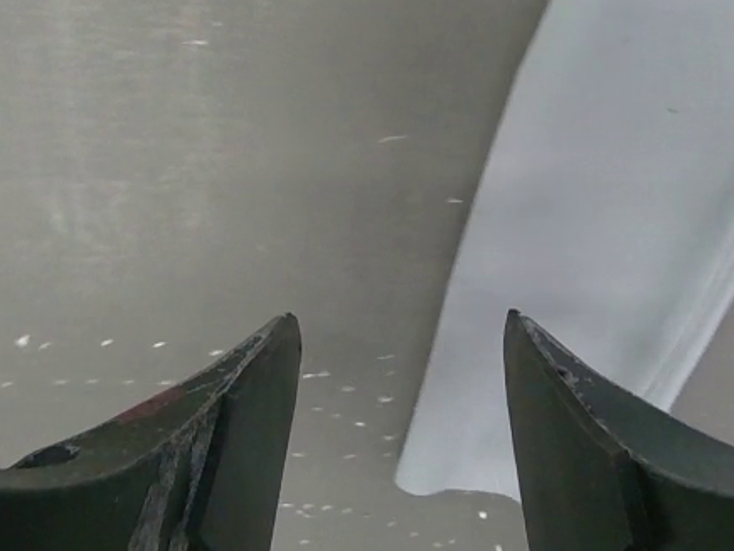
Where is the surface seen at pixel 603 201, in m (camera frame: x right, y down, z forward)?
(0.067, -0.021, 0.181)

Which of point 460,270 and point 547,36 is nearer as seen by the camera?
point 547,36

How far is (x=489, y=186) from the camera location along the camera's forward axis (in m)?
0.178

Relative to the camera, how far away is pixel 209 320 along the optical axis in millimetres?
189

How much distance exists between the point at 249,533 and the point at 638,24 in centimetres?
14.9

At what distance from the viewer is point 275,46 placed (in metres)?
0.162

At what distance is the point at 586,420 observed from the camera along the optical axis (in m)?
0.086

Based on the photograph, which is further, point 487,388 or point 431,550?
point 431,550

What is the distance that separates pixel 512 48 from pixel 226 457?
0.124 m

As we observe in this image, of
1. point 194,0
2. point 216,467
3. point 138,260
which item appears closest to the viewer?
point 216,467

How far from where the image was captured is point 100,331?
0.189 metres

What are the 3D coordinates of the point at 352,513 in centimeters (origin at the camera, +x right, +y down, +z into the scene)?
(-0.4, 7.6, 21.5)

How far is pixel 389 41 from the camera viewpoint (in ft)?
0.535

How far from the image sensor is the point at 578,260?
0.187 metres

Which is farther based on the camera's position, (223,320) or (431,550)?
(431,550)

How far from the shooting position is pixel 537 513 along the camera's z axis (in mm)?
109

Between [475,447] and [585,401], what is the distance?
4.76 inches

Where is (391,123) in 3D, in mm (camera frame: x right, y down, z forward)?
(7, -40, 171)

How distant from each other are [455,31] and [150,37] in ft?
0.246

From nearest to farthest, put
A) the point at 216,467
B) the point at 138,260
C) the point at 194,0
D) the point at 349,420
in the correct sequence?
1. the point at 216,467
2. the point at 194,0
3. the point at 138,260
4. the point at 349,420

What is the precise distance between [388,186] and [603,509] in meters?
0.117

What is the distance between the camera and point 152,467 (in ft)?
0.233

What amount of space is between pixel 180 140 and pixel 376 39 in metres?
0.056
